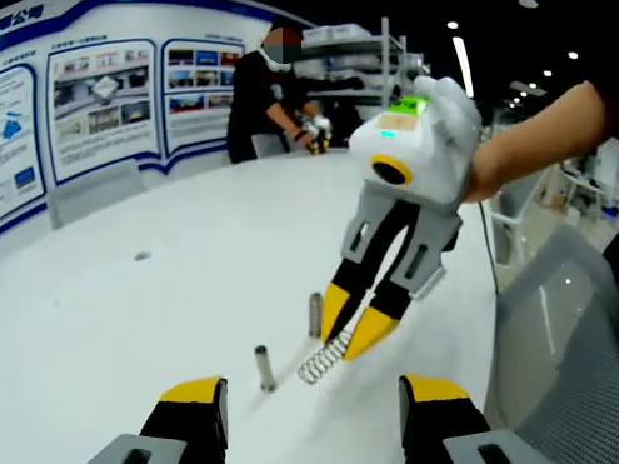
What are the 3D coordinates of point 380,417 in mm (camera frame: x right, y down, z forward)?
(66, 167, 193)

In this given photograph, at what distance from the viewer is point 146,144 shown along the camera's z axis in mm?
1843

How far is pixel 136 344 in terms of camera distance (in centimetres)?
26.0

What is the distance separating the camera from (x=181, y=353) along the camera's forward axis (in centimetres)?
25.8

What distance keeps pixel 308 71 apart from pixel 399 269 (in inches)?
145.28

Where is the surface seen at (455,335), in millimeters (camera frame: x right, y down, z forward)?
(185, 127, 278)

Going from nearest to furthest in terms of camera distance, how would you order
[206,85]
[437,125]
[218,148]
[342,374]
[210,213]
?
[437,125] → [342,374] → [210,213] → [206,85] → [218,148]

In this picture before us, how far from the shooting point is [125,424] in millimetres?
160

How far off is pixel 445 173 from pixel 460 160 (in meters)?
0.02

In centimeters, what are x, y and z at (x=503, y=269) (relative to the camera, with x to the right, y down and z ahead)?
(80.9, 13.7, 88.4)

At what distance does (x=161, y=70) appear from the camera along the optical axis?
1704 mm

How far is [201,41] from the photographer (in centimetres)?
189.1

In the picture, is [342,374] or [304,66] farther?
[304,66]

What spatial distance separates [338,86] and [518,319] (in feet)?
8.12

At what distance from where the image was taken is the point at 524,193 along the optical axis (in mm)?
850

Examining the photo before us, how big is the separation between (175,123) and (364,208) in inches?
94.04

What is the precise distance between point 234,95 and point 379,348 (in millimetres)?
1557

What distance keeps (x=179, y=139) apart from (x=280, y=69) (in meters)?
1.23

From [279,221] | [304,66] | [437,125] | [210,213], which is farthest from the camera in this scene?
[304,66]

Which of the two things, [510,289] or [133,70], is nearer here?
[510,289]

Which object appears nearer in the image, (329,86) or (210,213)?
(210,213)

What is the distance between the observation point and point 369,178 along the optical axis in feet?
0.59

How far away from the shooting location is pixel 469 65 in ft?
12.18
